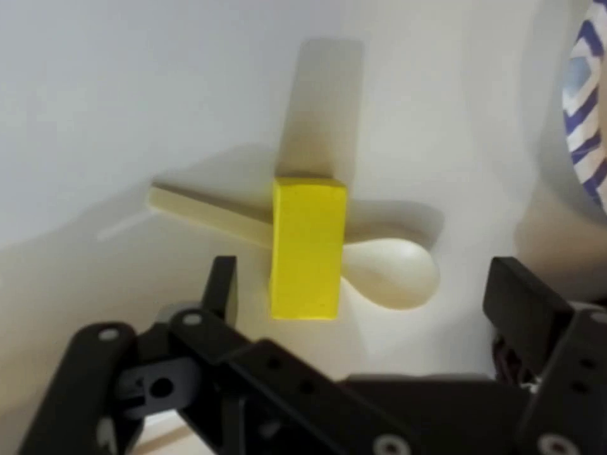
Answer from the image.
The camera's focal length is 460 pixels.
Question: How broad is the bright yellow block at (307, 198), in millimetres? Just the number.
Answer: 30

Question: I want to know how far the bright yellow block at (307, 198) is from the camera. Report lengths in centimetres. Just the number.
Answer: 19.9

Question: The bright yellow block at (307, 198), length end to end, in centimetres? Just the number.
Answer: 6.4

